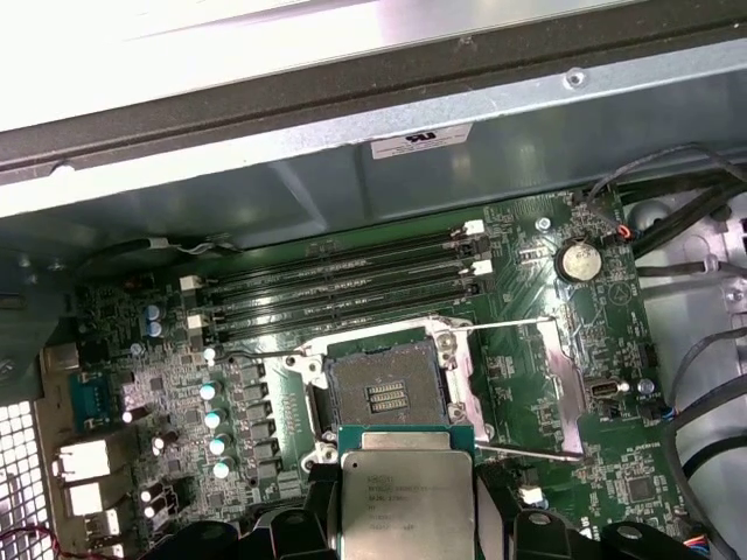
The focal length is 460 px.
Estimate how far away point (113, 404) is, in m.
0.249
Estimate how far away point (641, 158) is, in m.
0.207
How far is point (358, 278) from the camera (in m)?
0.247
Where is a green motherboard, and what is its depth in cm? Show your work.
Position in the image: (532, 271)
Edges: (140, 442), (655, 356)
Apparent size = √((655 - 140)² + (442 - 356)²) = 522 px
Real size ≈ 27.7 cm
Distance = focal length · real size / apparent size = 460 · 27.7 / 522 = 24.4 cm
